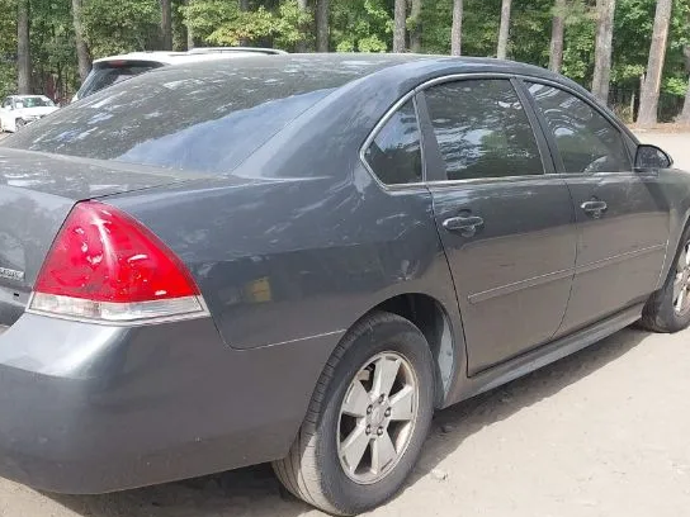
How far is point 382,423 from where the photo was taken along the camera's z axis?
3.01 meters

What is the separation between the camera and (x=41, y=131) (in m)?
3.43

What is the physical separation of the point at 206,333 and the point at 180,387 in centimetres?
17

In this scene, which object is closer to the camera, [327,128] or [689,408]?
[327,128]

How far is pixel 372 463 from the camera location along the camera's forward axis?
2.99m

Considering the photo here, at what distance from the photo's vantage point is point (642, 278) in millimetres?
4759

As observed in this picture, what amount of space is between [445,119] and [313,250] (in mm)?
1110

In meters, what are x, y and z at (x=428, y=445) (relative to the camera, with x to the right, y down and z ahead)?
(0.37, 0.84, 3.60)

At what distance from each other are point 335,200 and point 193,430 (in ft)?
3.02

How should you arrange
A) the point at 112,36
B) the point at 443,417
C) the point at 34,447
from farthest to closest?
the point at 112,36 > the point at 443,417 > the point at 34,447

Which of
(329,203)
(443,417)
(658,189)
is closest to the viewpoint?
(329,203)

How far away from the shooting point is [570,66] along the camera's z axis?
4409 centimetres

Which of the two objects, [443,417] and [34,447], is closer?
[34,447]

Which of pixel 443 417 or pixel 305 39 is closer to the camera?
pixel 443 417

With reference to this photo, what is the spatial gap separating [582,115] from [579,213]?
69 cm

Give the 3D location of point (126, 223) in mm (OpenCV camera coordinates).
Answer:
(-618, -99, 2230)

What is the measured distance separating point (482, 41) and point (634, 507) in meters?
41.0

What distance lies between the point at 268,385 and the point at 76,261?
0.71 m

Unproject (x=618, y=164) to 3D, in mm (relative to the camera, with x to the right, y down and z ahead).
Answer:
(1489, -513, 4586)

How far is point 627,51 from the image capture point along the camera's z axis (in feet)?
147

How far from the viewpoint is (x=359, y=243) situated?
2.78m

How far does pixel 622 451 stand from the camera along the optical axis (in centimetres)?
360

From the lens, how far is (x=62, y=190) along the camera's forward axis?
2.36m
